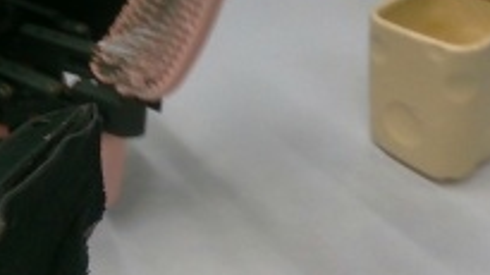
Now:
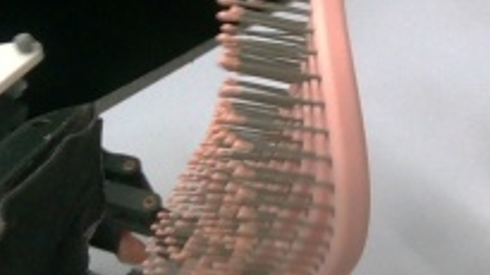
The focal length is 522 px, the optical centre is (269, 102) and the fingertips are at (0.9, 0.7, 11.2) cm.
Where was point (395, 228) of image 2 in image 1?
[283, 137]
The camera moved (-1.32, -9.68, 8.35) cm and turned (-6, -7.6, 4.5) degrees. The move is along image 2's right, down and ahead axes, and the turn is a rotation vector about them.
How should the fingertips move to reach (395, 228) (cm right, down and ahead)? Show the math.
Same point in image 1: (283, 137)
Lens distortion: small
Without the rotation = (283, 137) rotated by (6, 7.6, -4.5) degrees = (353, 78)
Shift in y = 78 - 228 = -150 px
Pixels from centre = 78 - 102 = -24 px
Depth = (focal length × move down - pixels from centre × move ahead) / shift = (522 × (-9.68) - (-24) × 8.35) / (-150) = (-5052.96 - (-200.4)) / (-150) = -4852.56 / (-150) = 32.4 cm
Right of the camera = (x - centre x) × depth / focal length = (395 - 269) × 32.4 / 522 = 7.8 cm
Down from the camera = (y - centre y) × depth / focal length = (228 - 102) × 32.4 / 522 = 7.8 cm
Offset = (right, down, depth) - fingertips = (7.8, 7.8, 32.4) - (0.9, 0.7, 11.2) = (6.9, 7.1, 21.2) cm
Would the fingertips close on that exact spot? no
